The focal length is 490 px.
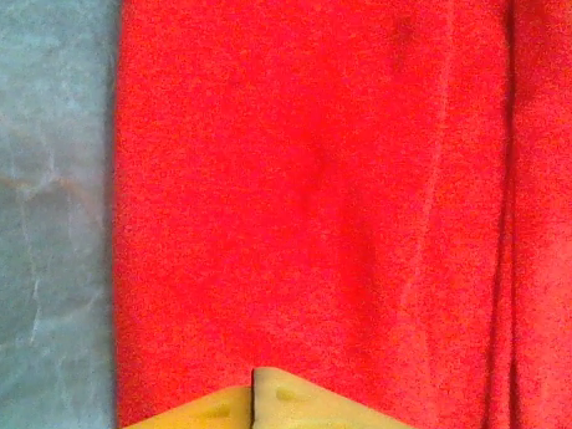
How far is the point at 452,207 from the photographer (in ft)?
0.63

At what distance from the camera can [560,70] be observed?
0.20 m

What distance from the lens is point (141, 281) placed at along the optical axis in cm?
13.3

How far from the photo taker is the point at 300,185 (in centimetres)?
15.6

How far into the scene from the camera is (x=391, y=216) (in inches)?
6.46

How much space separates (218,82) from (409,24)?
0.07m

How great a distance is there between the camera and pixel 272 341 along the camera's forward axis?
15.4 centimetres

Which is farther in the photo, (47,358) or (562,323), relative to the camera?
(562,323)

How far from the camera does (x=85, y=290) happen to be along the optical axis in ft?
0.42

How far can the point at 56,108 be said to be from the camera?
121 millimetres

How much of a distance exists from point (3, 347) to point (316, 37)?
127 mm

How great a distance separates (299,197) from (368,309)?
45mm

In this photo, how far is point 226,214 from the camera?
0.473ft

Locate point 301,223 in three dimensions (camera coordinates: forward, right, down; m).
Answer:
(0.157, 0.005, 0.003)

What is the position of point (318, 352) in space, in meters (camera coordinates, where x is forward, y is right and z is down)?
(0.162, 0.011, 0.045)

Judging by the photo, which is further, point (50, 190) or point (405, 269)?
point (405, 269)

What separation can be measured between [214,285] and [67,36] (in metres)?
0.08

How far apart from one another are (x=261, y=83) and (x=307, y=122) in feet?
0.06

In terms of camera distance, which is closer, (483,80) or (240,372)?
(240,372)

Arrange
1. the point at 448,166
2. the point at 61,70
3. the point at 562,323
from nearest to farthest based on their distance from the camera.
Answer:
the point at 61,70, the point at 448,166, the point at 562,323

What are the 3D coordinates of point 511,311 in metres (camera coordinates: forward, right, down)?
(0.206, 0.092, 0.040)

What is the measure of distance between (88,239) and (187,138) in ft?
0.13

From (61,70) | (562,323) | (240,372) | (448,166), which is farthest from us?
(562,323)
